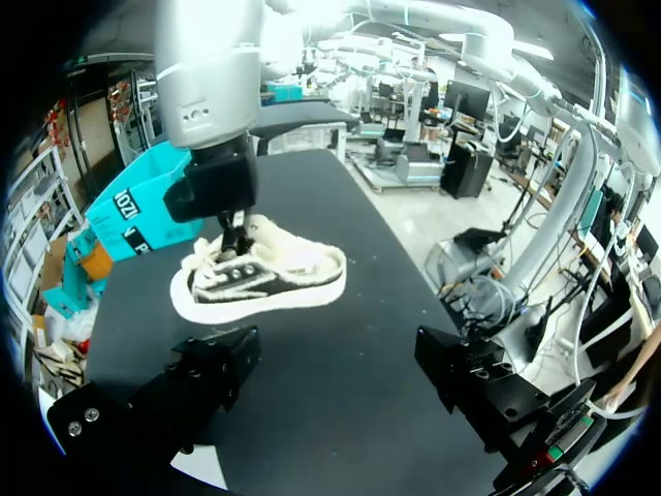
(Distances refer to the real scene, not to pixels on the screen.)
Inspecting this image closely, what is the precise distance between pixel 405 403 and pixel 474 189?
7.878 ft

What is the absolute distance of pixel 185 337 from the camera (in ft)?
0.819

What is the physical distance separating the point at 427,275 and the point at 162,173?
1.350 m

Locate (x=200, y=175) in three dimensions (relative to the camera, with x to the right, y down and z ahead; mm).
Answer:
(-123, -72, 162)

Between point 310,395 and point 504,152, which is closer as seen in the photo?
point 310,395

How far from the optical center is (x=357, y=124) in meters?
1.245

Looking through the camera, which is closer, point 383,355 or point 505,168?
point 383,355

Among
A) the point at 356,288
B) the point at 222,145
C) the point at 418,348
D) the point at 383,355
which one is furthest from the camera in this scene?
the point at 356,288

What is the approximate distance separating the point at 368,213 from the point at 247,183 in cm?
31.8

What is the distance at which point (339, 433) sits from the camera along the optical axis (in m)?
0.185

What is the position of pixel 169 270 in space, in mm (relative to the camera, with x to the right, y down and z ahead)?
(-320, 30, 332)

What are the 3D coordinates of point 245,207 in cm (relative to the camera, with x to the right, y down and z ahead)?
(-9.1, -4.7, 20.3)

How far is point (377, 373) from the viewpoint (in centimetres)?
23.9

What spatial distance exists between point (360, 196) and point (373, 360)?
1.234 ft

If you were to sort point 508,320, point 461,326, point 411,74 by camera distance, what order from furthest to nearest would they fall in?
point 411,74 → point 461,326 → point 508,320

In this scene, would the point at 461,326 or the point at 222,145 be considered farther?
the point at 461,326

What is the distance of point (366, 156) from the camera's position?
237.6 centimetres

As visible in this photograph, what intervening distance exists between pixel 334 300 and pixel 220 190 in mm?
210

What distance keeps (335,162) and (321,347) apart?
0.569m

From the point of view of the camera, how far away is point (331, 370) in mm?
241

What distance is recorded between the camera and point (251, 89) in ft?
0.415

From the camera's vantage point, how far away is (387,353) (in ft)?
0.843

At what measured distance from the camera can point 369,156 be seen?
2373 mm
